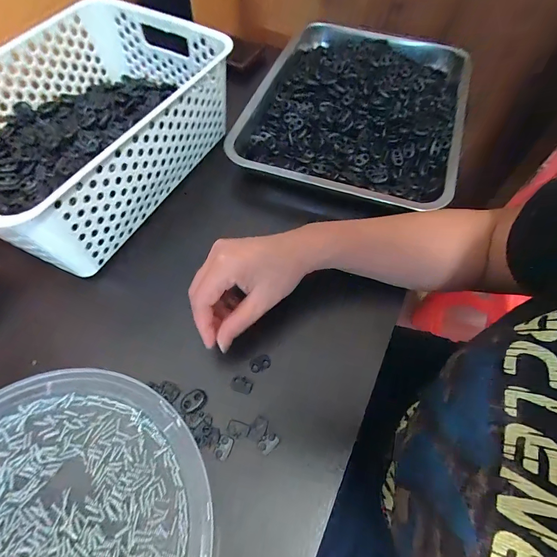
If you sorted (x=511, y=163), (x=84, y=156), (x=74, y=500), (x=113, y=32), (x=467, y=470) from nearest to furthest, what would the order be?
1. (x=467, y=470)
2. (x=74, y=500)
3. (x=84, y=156)
4. (x=113, y=32)
5. (x=511, y=163)

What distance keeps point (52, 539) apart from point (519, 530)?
298 mm

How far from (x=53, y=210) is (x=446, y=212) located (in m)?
0.368

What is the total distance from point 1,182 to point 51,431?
0.268 meters

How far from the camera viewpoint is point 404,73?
0.521 m

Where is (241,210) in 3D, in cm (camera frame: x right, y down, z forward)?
(-5.4, -10.0, 48.6)

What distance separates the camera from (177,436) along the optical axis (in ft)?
0.872

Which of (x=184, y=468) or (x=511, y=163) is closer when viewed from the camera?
(x=184, y=468)

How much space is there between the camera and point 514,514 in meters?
0.181

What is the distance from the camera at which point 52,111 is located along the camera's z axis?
1.309 feet

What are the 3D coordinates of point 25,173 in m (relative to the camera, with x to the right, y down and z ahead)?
(-0.272, -0.113, 0.359)

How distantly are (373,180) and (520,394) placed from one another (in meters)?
0.275

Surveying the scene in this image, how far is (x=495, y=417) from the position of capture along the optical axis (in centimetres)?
21.5

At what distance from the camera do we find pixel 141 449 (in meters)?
0.266

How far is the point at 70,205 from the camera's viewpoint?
0.278m

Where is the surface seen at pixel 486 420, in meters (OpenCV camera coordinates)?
(0.135, 0.092, 0.217)

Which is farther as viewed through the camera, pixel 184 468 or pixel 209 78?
pixel 209 78

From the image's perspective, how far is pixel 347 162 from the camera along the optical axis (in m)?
0.422

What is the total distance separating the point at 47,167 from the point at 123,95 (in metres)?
0.159

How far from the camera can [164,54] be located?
444 mm

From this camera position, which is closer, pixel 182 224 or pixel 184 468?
pixel 184 468

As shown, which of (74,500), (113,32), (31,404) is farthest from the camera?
(113,32)

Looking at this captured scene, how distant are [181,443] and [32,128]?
378 millimetres
